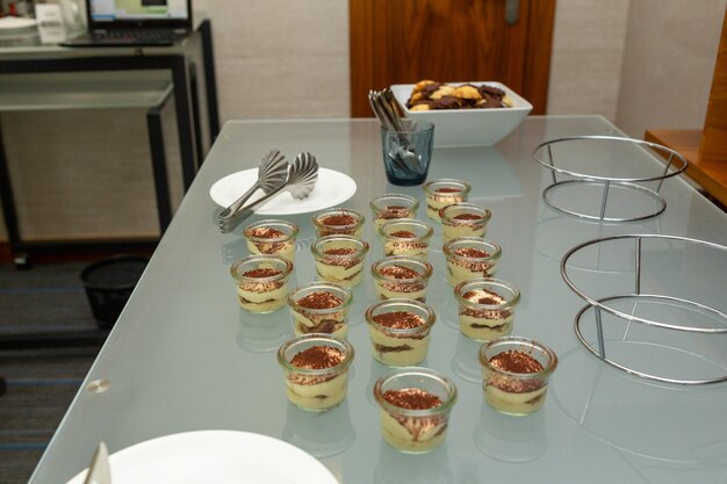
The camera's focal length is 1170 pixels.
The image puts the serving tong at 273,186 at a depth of 6 feet.
